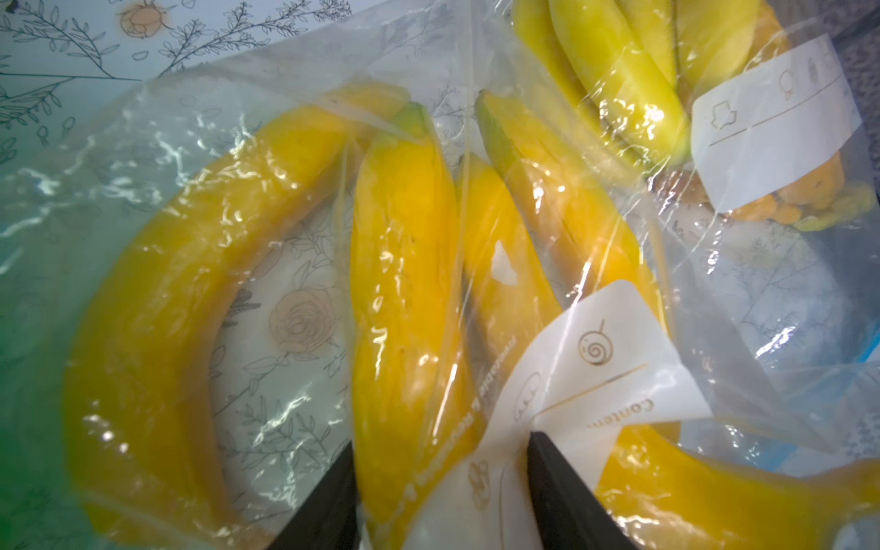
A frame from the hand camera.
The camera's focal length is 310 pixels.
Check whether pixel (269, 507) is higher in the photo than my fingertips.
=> No.
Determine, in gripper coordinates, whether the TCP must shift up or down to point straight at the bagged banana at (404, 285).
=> It's up in the gripper's frame.
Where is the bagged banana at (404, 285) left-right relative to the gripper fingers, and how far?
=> Probably 0.5 inches left.
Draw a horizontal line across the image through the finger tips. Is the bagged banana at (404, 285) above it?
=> Yes.
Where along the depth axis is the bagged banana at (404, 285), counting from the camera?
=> 3.5 inches from the camera.
